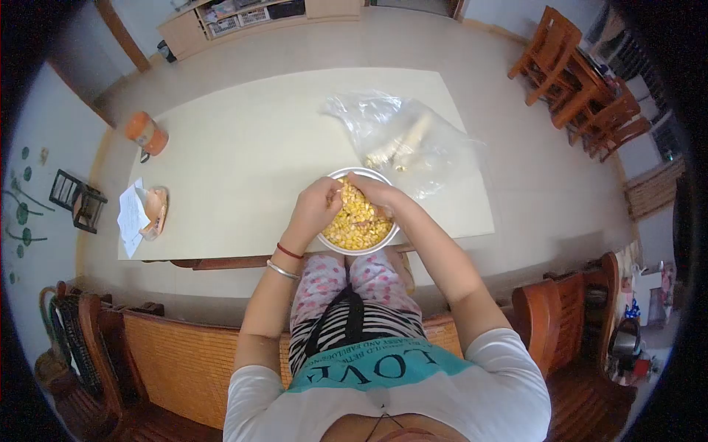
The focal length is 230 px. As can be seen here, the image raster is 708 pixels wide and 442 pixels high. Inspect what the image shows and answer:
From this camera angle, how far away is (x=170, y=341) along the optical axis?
542mm

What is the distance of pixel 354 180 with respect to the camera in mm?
410

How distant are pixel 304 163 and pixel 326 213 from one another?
9.89 inches

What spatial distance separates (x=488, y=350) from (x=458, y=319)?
0.102 metres

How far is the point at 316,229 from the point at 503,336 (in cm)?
33.0

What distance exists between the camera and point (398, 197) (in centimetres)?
38.1

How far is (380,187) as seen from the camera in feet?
1.295

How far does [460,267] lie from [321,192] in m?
0.259

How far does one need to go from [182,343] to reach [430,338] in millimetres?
817

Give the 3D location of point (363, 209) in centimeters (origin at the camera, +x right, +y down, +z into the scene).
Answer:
(3.4, -3.9, 43.1)

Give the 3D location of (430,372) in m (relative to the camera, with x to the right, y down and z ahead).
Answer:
(0.100, 0.171, 0.216)

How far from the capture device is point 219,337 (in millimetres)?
589

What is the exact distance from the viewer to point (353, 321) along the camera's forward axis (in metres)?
0.375

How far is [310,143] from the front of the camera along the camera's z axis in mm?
570

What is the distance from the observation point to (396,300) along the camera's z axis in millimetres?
507

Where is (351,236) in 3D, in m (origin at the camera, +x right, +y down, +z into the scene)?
(0.010, 0.015, 0.434)

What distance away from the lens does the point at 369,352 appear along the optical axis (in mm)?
289
